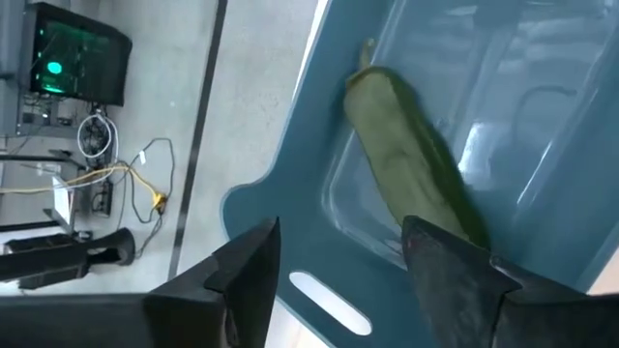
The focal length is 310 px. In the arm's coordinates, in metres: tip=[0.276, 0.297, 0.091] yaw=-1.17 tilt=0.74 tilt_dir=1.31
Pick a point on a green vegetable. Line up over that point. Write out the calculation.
Green vegetable: pixel (416, 179)
Where the gripper would land: (420, 219)
Gap right in the image: about 0.008 m
Gap up in the image: about 0.021 m
Image right, in the arm's axes = (cos(yaw), sin(yaw)) = (cos(-1.17), sin(-1.17)) = (0.390, -0.921)
Image up, in the arm's axes = (-sin(yaw), cos(yaw)) = (0.921, 0.390)
Move = gap right * image right + gap up * image up = 0.008 * (0.390, -0.921) + 0.021 * (0.921, 0.390) = (0.022, 0.001) m
New position = tip + move = (0.276, 0.297) + (0.022, 0.001) = (0.298, 0.298) m
Distance to move = sqrt(0.022^2 + 0.001^2) = 0.022 m
Lined up before the move (within 0.02 m)? 0.022 >= 0.02, so no
